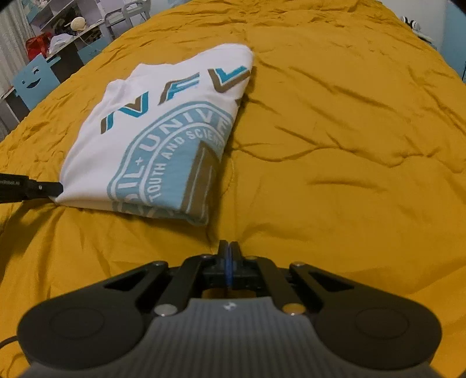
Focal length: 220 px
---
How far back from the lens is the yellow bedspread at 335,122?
around 8.0 inches

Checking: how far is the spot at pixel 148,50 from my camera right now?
around 23.4 inches

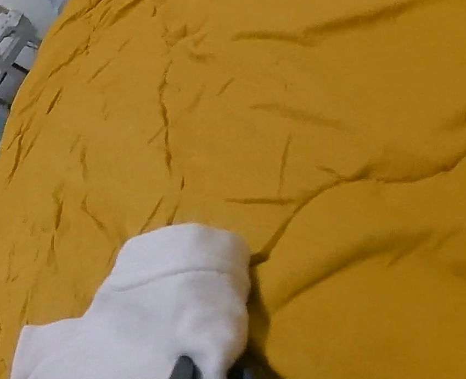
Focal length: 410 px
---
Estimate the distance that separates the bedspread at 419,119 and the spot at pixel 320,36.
around 4.3 inches

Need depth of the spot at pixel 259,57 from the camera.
around 11.3 inches

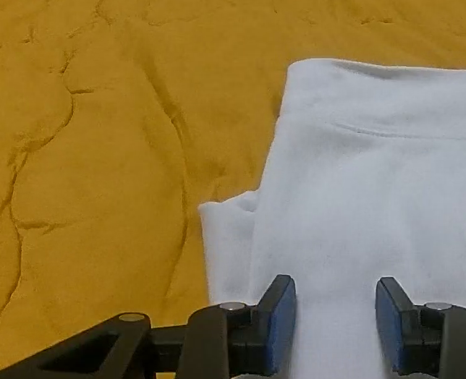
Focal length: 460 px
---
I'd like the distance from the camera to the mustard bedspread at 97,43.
around 13.1 inches

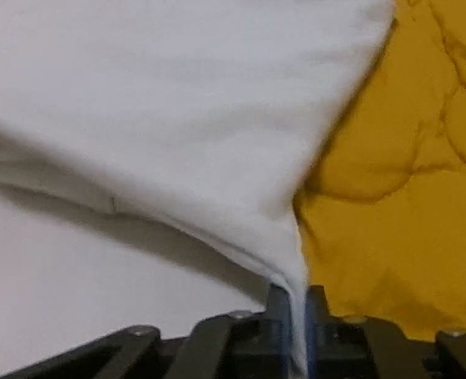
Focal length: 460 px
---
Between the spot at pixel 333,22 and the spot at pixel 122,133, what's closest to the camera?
the spot at pixel 122,133

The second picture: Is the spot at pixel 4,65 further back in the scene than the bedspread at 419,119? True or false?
true

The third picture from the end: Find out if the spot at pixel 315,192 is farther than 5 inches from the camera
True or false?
true

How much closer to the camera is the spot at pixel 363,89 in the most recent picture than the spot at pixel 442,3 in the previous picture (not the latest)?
4.0 inches

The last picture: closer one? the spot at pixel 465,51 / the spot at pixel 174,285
the spot at pixel 174,285

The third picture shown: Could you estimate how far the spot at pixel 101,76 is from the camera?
around 11.6 inches

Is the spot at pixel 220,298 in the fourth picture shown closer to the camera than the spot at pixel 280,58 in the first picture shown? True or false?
true

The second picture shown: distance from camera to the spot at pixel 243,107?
around 10.6 inches

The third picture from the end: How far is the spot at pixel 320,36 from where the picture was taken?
around 9.7 inches

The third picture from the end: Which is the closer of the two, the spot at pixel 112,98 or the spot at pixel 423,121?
the spot at pixel 423,121

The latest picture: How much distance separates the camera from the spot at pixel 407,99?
around 9.0 inches

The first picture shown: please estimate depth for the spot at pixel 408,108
around 7.9 inches

